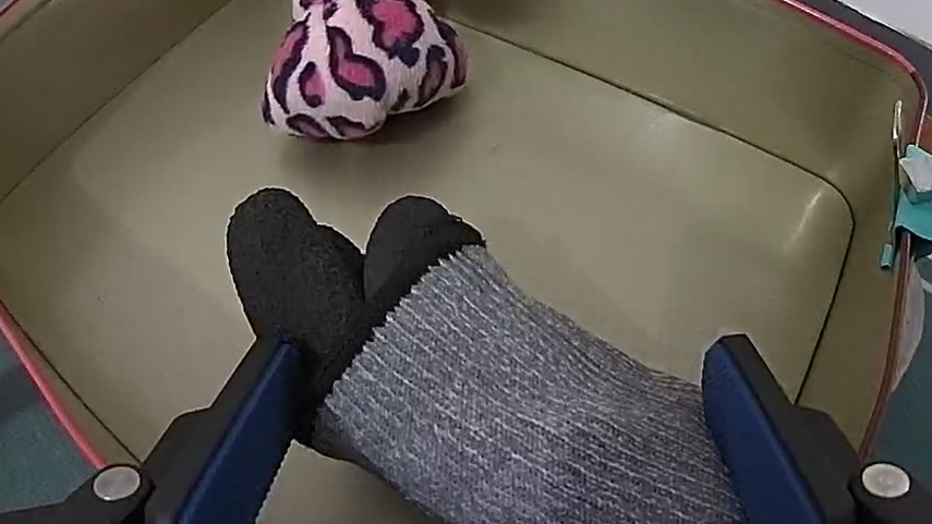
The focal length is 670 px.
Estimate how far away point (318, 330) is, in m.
0.110
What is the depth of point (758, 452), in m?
0.085
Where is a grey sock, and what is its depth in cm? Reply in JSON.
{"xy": [525, 472], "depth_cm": 9.7}
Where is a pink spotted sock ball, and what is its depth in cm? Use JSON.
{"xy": [362, 69], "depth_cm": 17.5}
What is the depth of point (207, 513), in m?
0.069
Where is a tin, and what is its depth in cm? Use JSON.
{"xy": [79, 14], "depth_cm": 18.6}
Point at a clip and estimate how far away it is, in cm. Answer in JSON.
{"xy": [923, 205], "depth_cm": 13.0}
